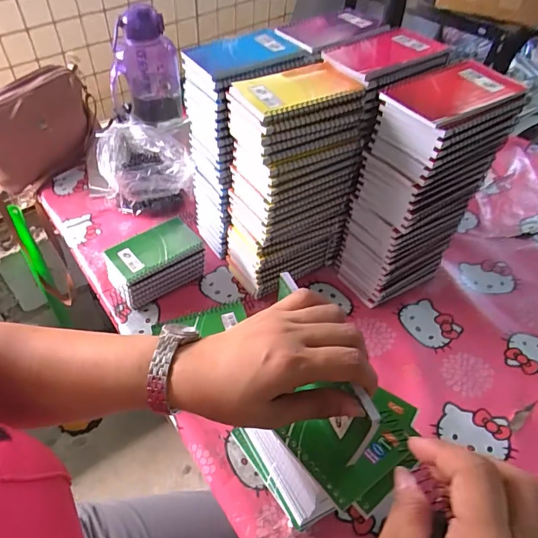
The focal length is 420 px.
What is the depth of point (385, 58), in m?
0.51
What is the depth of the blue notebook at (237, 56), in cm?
52.9
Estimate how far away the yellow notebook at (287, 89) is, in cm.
48.0
